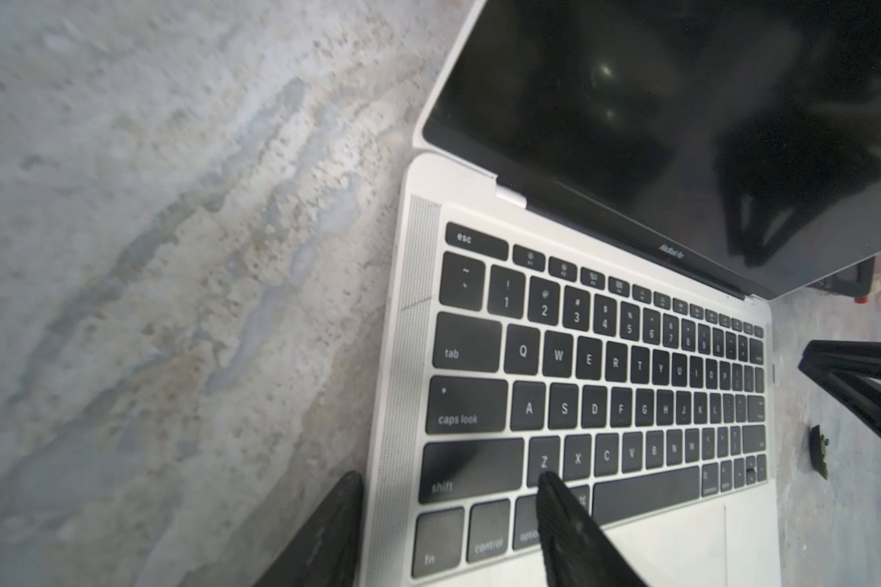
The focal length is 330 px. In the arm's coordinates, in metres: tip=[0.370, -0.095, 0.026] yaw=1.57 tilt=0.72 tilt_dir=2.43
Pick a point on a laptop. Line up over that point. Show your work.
Laptop: pixel (422, 255)
Going straight down, the gripper lands at: (439, 472)
Gap right in the picture ≈ -0.005 m
Gap up in the picture ≈ 0.064 m
Picture right, in the arm's axes = (cos(yaw), sin(yaw)) = (cos(1.57), sin(1.57)) = (0.001, 1.000)
Picture up, in the arm's axes = (-sin(yaw), cos(yaw)) = (-1.000, 0.001)
Move = gap right * picture right + gap up * picture up = -0.005 * (0.001, 1.000) + 0.064 * (-1.000, 0.001) = (-0.064, -0.005) m
New position = tip + move = (0.370, -0.095) + (-0.064, -0.005) = (0.306, -0.100) m
Length of the move = sqrt((-0.064)^2 + (-0.005)^2) = 0.064 m
Lined up before moving (within 0.02 m)? 0.064 >= 0.02, so no
